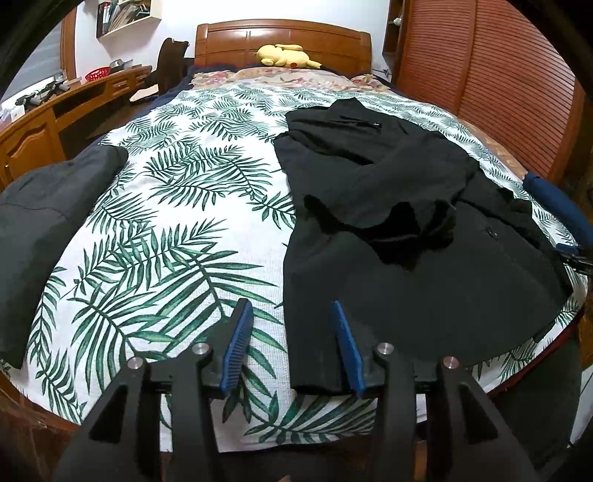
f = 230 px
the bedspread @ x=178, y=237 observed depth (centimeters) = 18
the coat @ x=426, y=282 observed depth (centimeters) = 15
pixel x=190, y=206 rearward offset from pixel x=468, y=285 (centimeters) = 7
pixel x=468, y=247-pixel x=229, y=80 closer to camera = pixel x=468, y=247
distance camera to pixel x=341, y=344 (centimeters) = 9
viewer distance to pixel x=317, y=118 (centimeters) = 42
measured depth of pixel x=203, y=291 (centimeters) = 14
